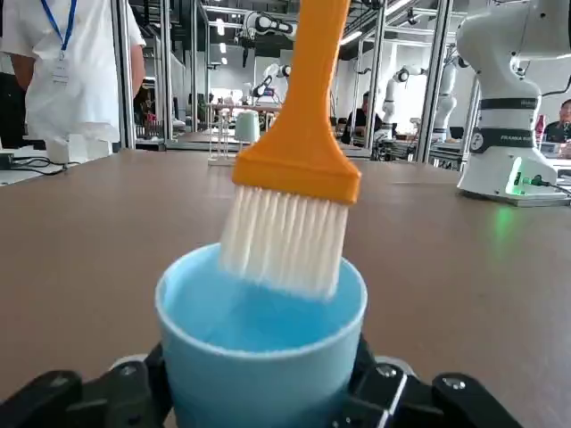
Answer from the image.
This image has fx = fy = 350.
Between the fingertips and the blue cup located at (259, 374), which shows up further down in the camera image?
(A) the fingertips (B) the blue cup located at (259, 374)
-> (B) the blue cup located at (259, 374)
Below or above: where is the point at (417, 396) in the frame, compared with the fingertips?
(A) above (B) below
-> (B) below
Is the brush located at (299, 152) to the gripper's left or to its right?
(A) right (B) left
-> (A) right
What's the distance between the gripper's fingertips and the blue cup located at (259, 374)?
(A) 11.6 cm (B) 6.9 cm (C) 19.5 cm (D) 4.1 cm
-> (B) 6.9 cm
